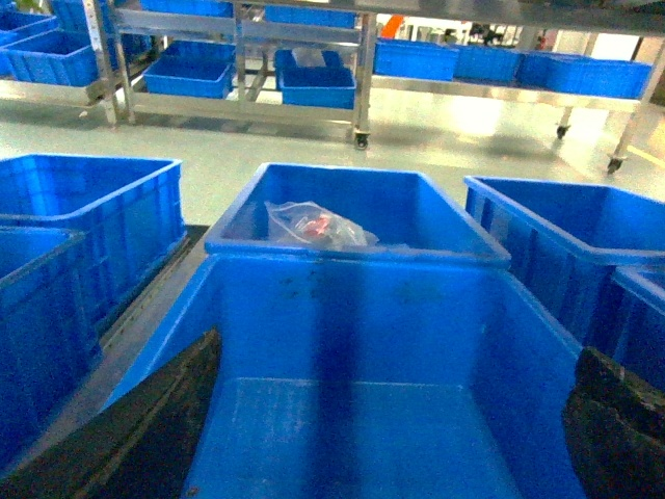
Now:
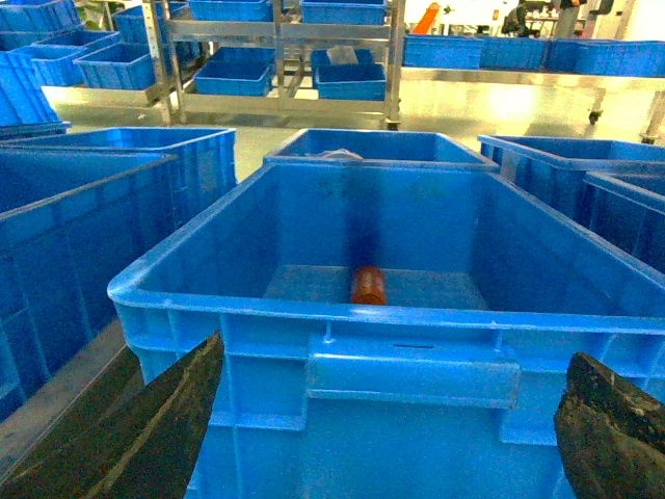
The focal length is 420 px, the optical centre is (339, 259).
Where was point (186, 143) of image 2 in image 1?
[107, 200]
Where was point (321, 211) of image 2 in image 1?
[283, 315]
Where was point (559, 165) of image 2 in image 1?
[580, 255]
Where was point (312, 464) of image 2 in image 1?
out of view
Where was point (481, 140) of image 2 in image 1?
[468, 183]
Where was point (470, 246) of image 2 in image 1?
[472, 357]
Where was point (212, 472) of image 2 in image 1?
out of view
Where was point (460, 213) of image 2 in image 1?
[462, 318]
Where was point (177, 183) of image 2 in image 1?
[94, 254]
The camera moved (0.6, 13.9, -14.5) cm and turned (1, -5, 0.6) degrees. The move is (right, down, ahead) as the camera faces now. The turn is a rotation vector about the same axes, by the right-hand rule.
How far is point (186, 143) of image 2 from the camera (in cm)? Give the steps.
Match in image 1: (107, 200)
Lens distortion: small
Without the rotation = (107, 200) rotated by (-1, 5, -0.6) degrees = (153, 212)
Parallax in y = 212 - 143 = 69 px
Pixels from centre = 212 - 259 = -47 px
Depth = (focal length * move down - pixels from centre * move ahead) / parallax = (420 * 13.9 - (-47) * (-14.5)) / 69 = (5838 - 681.5) / 69 = 5156.5 / 69 = 74.7 cm
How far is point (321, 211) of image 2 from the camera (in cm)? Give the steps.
Match in image 1: (283, 315)
Lens distortion: small
Without the rotation = (283, 315) rotated by (-1, 5, -0.6) degrees = (320, 322)
Parallax in y = 322 - 211 = 111 px
Pixels from centre = 322 - 259 = 63 px
Depth = (focal length * move down - pixels from centre * move ahead) / parallax = (420 * 13.9 - 63 * (-14.5)) / 111 = (5838 - (-913.5)) / 111 = 6751.5 / 111 = 60.8 cm
